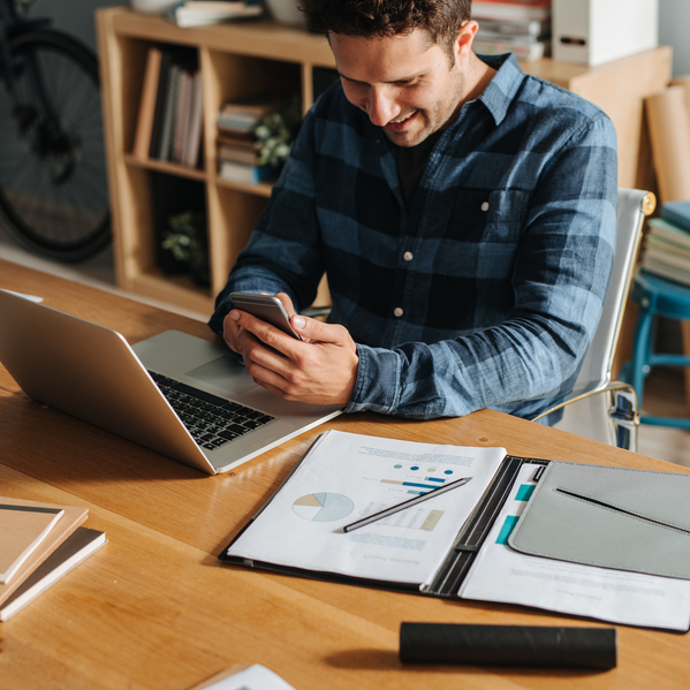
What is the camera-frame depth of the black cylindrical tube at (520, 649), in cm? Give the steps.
Edge pixels: (399, 644), (616, 649)
Physical size across the line of sight ≈ 15.6 cm
Size in pixels = sqrt((616 - 399)^2 + (649 - 644)^2) = 217 px
Focal length ≈ 1060 px
Depth = focal length * physical size / size in pixels = 1060 * 15.6 / 217 = 76.2 cm
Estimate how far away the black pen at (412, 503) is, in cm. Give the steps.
Edge pixels: (343, 531), (471, 477)
Physical size across the line of sight ≈ 12.6 cm
Size in pixels = sqrt((471 - 343)^2 + (531 - 477)^2) = 139 px
Depth = focal length * physical size / size in pixels = 1060 * 12.6 / 139 = 96.1 cm
